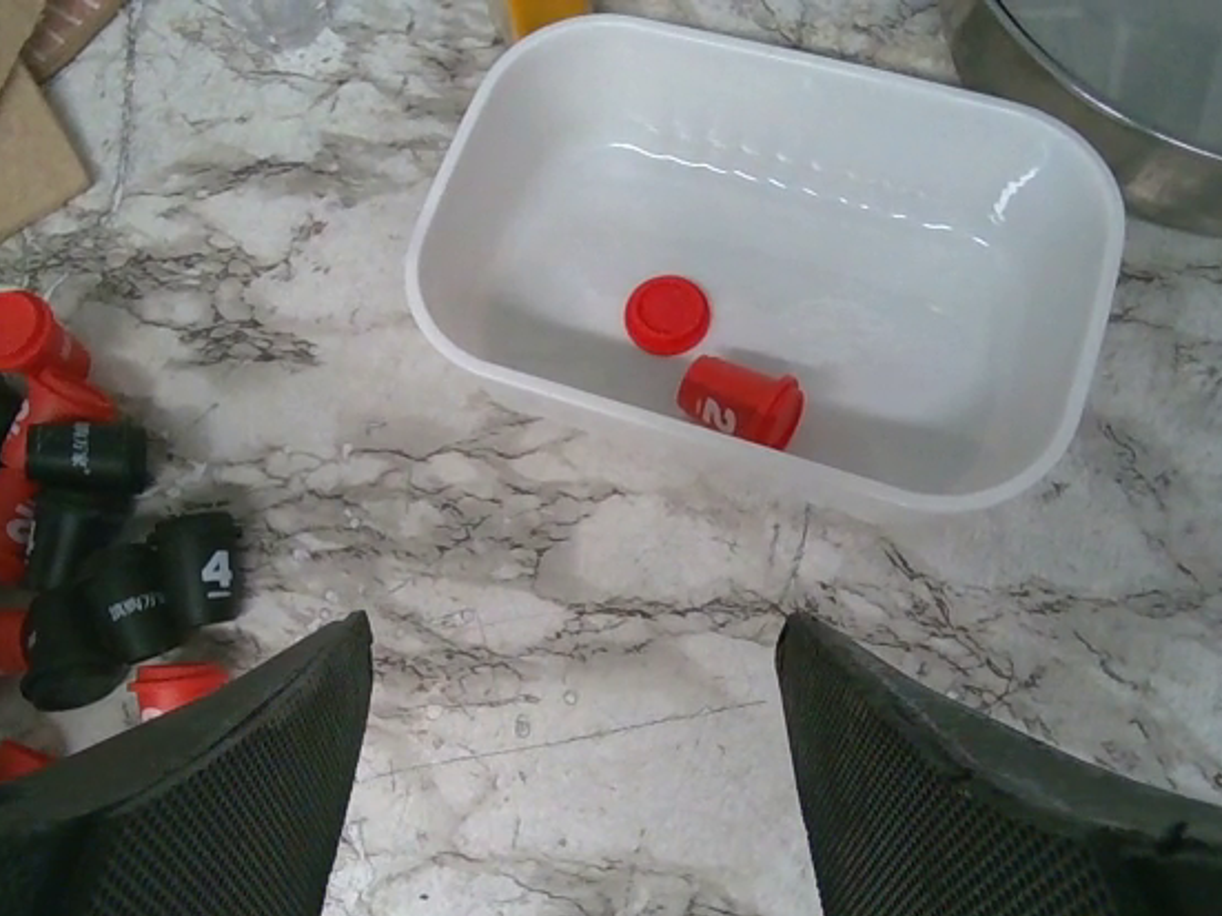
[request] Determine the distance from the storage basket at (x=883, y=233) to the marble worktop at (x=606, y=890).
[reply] 29.4 cm
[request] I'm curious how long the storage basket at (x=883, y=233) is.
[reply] 24.5 cm
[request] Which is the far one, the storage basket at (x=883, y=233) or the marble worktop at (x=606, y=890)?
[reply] the storage basket
